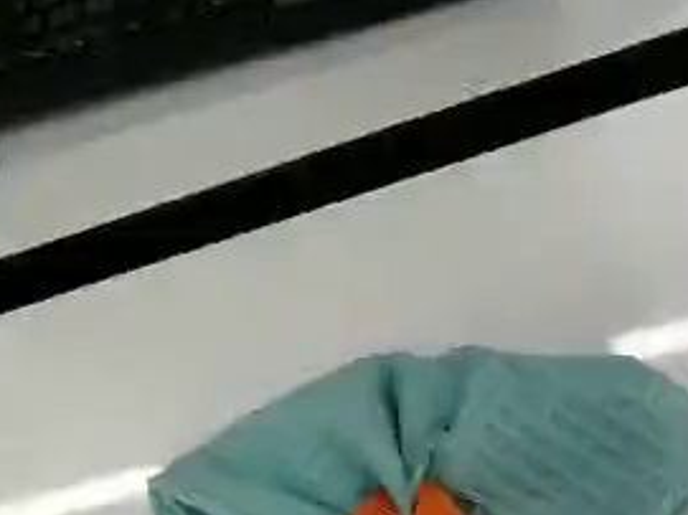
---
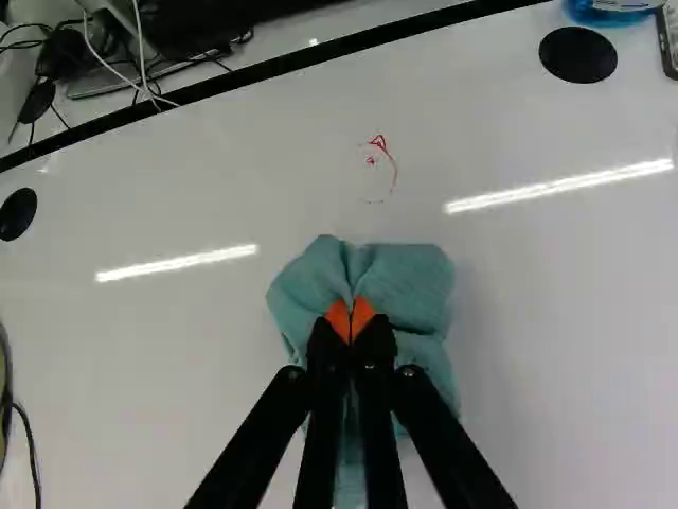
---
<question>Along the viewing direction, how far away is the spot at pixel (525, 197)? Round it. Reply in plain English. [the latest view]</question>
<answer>Somewhere near 27 cm.</answer>
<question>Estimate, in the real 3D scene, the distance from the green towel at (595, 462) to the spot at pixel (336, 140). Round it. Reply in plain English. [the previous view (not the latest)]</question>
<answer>Straight line: 19 cm.</answer>
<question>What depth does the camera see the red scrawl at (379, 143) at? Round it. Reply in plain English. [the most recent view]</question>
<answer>I'd say 31 cm.</answer>
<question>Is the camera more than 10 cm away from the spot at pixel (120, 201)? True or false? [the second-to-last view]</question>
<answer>true</answer>
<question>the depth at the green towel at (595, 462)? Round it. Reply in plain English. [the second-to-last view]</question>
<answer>The green towel at (595, 462) sits about 17 cm away.</answer>
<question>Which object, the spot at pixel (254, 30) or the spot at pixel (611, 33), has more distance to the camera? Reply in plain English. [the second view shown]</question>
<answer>The spot at pixel (254, 30) is further.</answer>
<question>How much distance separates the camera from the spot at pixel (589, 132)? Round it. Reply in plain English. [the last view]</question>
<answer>Looks like 27 cm.</answer>
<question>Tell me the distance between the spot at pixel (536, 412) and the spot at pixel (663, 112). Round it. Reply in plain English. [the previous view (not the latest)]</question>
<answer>About 17 cm apart.</answer>
